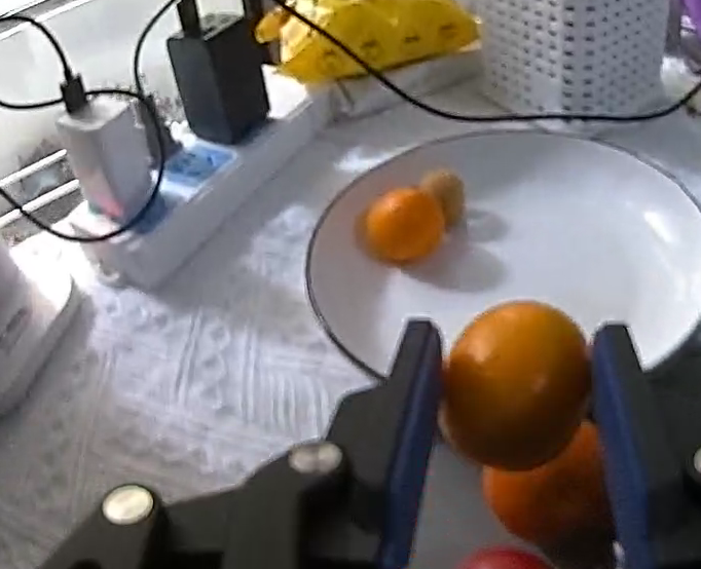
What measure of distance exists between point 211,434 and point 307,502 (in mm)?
186

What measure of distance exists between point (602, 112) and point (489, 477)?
9.91 inches

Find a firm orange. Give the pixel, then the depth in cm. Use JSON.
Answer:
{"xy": [517, 383], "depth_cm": 11.6}

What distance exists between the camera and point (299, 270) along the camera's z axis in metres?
0.315

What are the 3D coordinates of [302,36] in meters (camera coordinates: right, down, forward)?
(-0.036, -0.157, 0.385)

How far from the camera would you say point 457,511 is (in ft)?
0.693

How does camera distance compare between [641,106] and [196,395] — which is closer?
[196,395]

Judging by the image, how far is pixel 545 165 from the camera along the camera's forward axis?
0.314 metres

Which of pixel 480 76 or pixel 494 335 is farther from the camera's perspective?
pixel 480 76

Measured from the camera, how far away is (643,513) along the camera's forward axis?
0.229 ft

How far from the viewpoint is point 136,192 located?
31.9 centimetres

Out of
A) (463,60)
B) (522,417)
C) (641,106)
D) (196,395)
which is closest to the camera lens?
(522,417)

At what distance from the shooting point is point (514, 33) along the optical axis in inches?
13.50

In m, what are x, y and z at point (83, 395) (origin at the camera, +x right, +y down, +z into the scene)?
(-0.127, 0.055, 0.276)

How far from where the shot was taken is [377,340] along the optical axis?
0.849 ft

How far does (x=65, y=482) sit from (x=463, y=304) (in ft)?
0.633

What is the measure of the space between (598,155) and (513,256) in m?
0.074

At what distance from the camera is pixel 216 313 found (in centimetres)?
30.3
